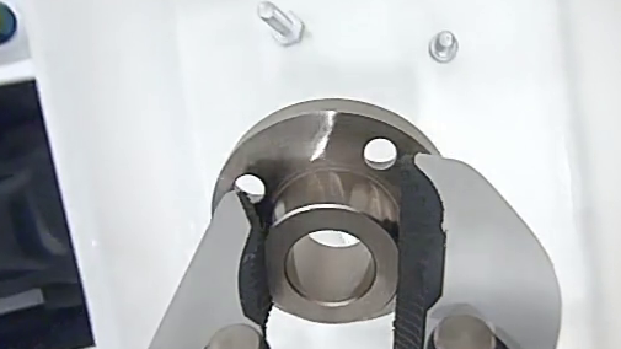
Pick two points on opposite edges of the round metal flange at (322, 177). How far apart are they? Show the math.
Actual span ≈ 5.0 cm
Edges: (286, 311), (343, 100)
Span in the image = sqrt((343 - 286)^2 + (311 - 100)^2) = 219 px
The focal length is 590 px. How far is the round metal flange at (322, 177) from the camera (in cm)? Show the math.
Depth = focal length * actual span / span in the image = 590 * 5.0 / 219 = 13.5 cm
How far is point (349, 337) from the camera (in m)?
0.284
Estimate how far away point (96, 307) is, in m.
0.193
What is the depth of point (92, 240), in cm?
19.1
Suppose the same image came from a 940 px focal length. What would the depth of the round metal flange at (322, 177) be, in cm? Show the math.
Depth = focal length * actual span / span in the image = 940 * 5.0 / 219 = 21.5 cm
